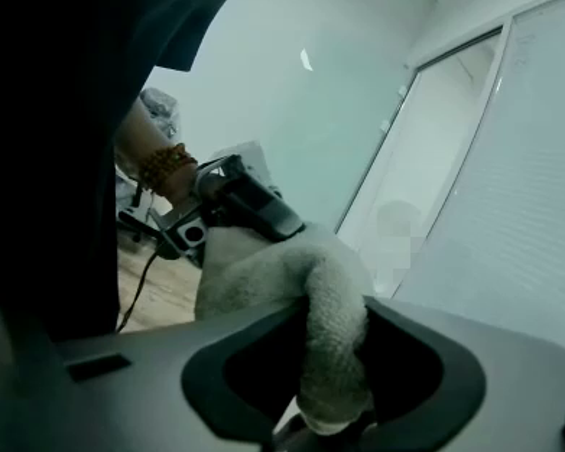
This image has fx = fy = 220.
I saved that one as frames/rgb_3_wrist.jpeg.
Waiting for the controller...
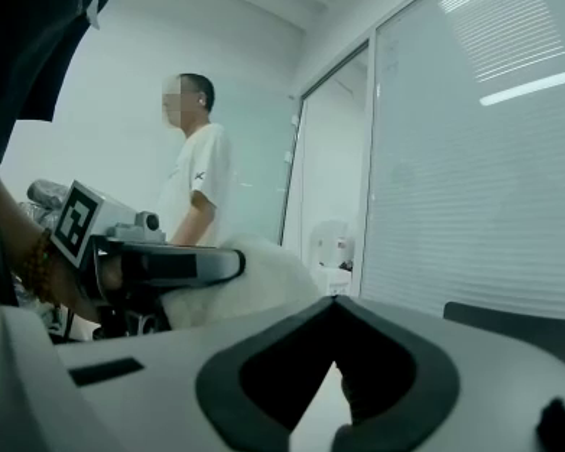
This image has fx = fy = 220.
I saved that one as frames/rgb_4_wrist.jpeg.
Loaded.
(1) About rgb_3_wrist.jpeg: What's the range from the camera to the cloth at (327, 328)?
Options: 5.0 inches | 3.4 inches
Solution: 3.4 inches
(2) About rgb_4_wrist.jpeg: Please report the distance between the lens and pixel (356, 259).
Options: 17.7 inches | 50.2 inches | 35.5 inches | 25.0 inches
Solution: 35.5 inches
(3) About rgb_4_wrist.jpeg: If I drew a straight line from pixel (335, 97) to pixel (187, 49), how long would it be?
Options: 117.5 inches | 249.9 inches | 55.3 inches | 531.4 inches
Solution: 55.3 inches
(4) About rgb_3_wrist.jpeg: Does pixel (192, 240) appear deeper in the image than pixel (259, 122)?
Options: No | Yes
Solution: No
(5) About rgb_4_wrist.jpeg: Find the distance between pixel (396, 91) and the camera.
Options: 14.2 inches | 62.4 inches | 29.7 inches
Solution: 29.7 inches
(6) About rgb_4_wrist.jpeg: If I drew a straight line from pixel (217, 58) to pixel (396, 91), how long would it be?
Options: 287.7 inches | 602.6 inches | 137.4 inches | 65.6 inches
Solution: 65.6 inches
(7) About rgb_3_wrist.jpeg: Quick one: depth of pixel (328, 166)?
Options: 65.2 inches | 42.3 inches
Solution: 65.2 inches
